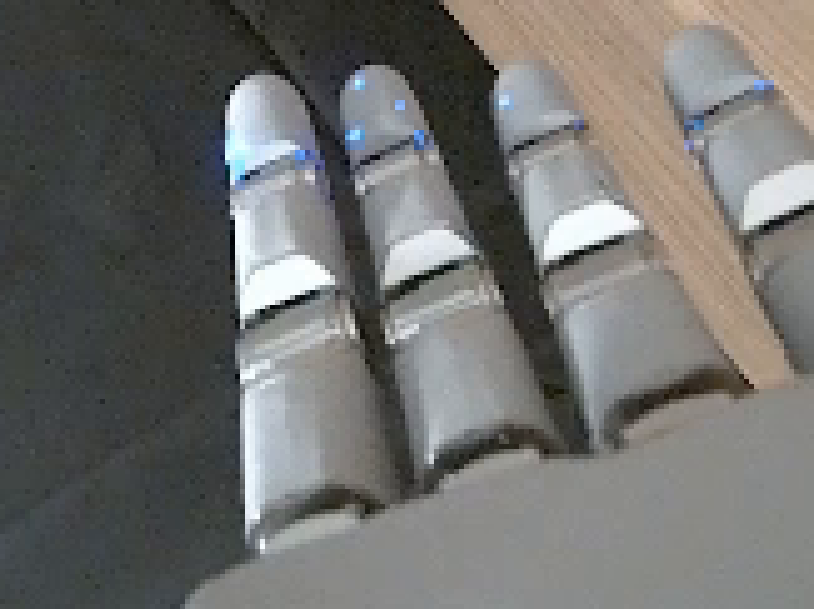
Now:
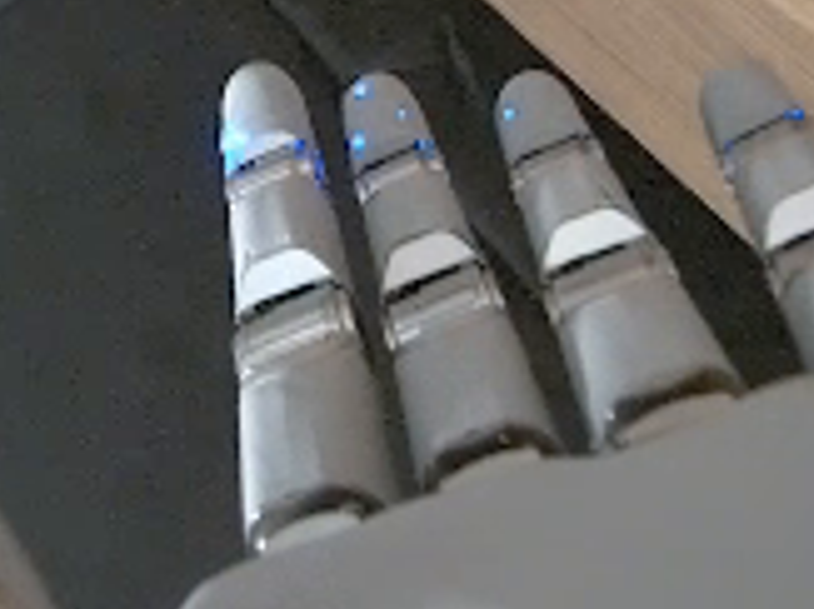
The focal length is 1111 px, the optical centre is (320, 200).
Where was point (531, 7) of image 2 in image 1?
out of view
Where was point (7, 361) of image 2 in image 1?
out of view
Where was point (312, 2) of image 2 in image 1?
out of view
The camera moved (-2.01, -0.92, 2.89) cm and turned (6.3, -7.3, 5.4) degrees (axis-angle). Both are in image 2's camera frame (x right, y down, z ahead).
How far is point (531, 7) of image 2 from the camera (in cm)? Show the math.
Same point in image 1: out of view, so can't triangulate
Estimated depth ≈ 60.8 cm
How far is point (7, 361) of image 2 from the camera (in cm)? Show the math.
Same point in image 1: out of view, so can't triangulate
Estimated depth ≈ 73.1 cm
